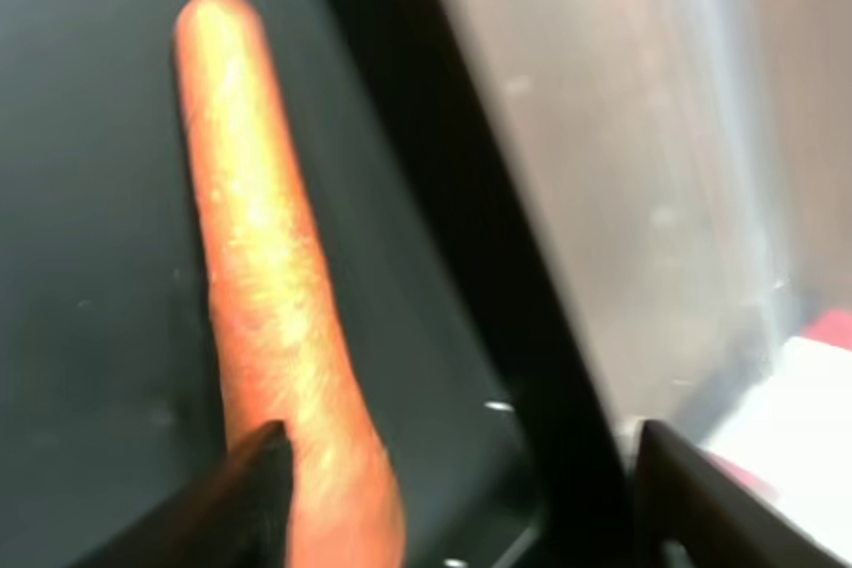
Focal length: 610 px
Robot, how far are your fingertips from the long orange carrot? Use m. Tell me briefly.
Something like 0.082 m.

